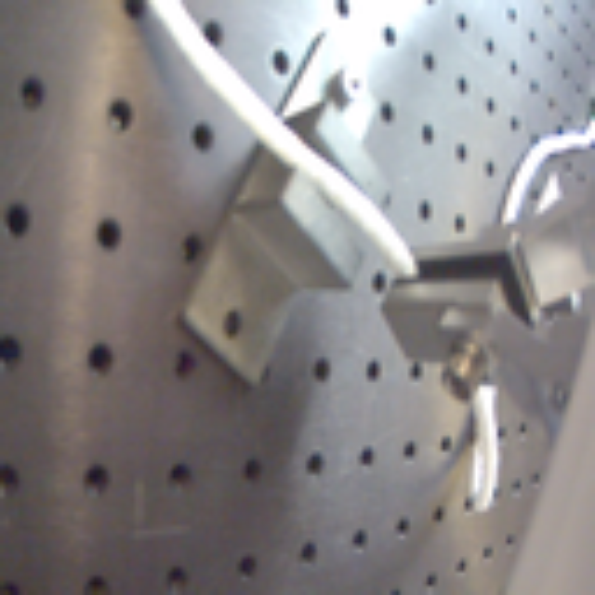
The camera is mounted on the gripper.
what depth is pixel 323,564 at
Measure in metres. 0.17 m
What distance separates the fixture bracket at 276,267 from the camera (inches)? 6 in
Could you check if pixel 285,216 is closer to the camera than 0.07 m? no
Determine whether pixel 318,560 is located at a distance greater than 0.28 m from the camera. no
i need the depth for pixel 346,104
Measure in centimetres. 17 cm
